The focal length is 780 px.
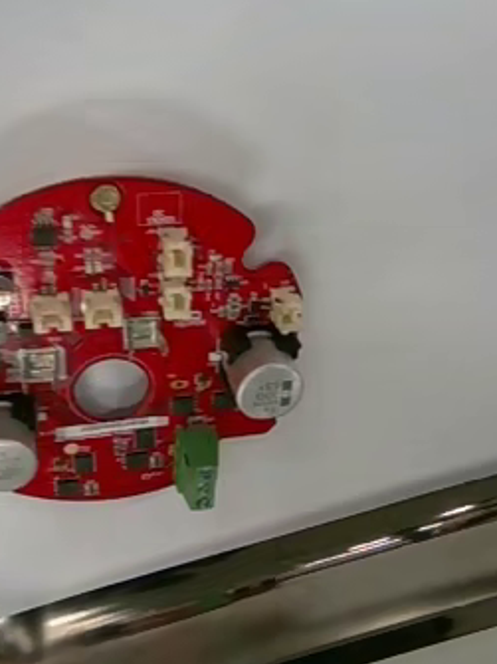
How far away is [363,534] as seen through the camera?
236mm

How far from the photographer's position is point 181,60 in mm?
170

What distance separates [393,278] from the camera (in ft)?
0.683

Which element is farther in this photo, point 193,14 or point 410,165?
point 410,165

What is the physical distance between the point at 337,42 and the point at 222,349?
75 mm

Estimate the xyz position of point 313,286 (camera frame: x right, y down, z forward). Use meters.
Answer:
(0.016, -0.012, 0.202)

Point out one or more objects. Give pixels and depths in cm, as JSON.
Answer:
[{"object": "round red circuit board", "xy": [103, 345], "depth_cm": 18.1}, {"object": "metal tray", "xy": [299, 552], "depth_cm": 23.2}]

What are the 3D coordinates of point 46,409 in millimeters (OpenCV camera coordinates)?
(-49, 19, 187)

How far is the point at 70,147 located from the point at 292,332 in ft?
0.218

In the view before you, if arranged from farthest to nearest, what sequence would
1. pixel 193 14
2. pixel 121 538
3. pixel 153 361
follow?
pixel 121 538 > pixel 153 361 > pixel 193 14

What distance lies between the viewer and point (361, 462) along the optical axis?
0.757ft

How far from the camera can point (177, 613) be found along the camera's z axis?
222 mm

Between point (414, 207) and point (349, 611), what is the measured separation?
4.44 inches

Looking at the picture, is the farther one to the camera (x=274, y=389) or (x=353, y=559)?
(x=353, y=559)

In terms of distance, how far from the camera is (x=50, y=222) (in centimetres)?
16.1

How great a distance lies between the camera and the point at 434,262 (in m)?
0.210

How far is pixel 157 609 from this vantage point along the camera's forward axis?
222 mm
